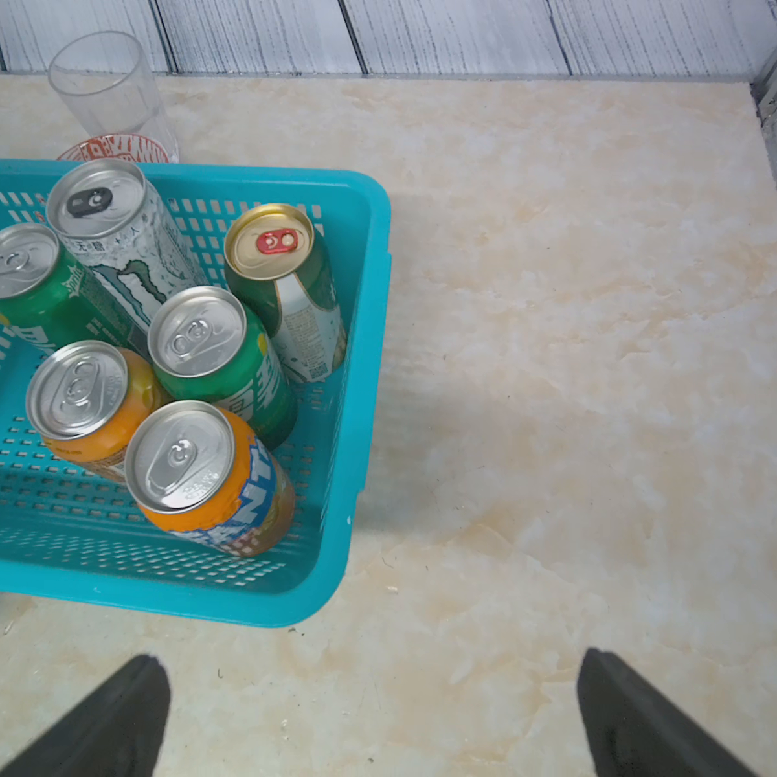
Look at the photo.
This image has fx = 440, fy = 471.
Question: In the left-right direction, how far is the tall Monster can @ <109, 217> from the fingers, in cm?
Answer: 14 to the left

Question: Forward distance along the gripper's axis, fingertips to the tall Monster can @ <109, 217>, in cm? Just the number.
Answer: 17

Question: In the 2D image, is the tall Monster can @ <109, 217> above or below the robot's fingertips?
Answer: above

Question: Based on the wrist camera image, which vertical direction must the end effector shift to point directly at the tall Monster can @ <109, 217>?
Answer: up

